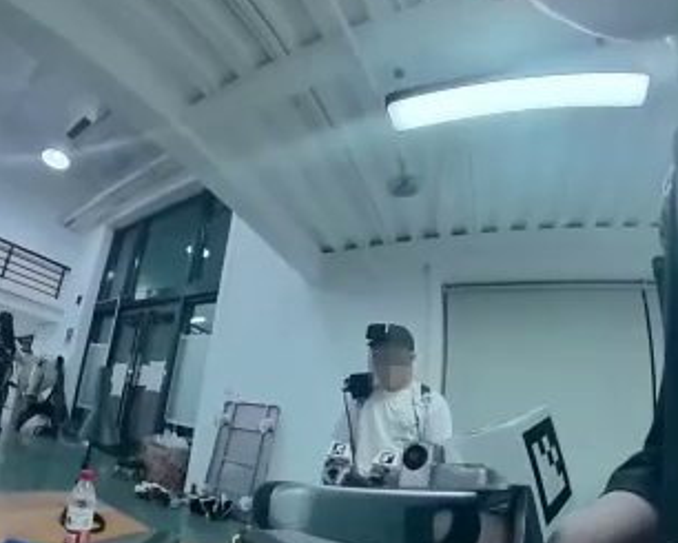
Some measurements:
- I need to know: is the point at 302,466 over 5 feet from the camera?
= yep
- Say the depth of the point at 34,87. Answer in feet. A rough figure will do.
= 10
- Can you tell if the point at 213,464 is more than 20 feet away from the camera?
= nope
